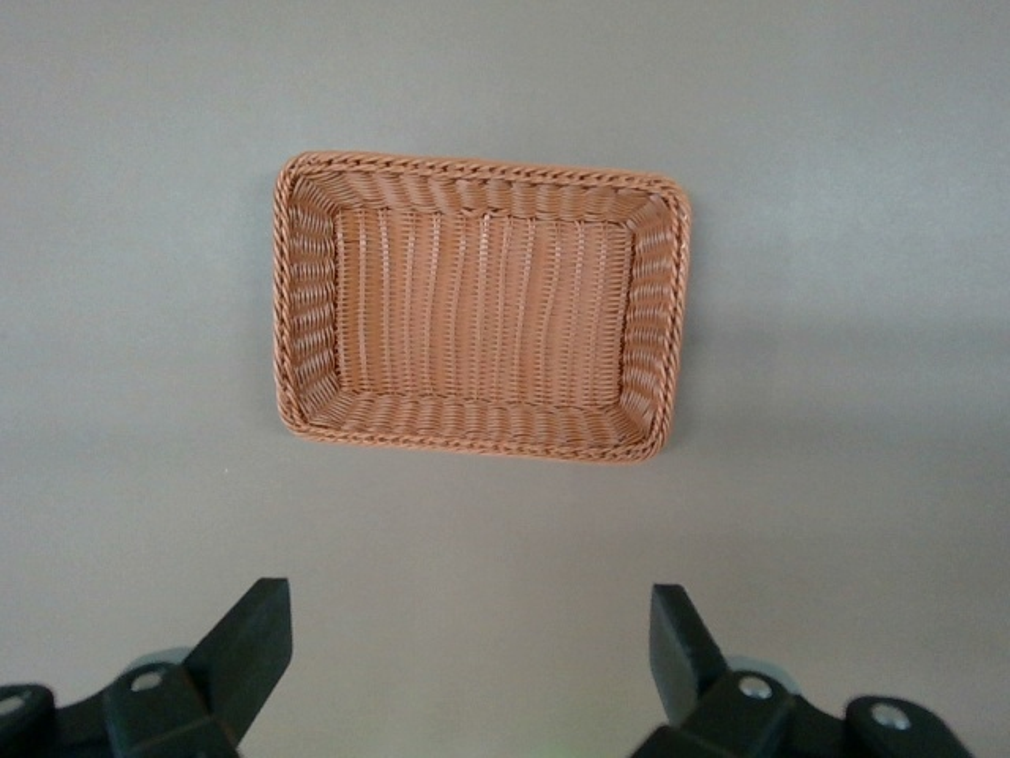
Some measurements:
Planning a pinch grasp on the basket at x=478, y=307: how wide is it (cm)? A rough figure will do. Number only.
24

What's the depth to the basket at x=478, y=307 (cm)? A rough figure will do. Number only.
57

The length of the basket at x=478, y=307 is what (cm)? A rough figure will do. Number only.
35

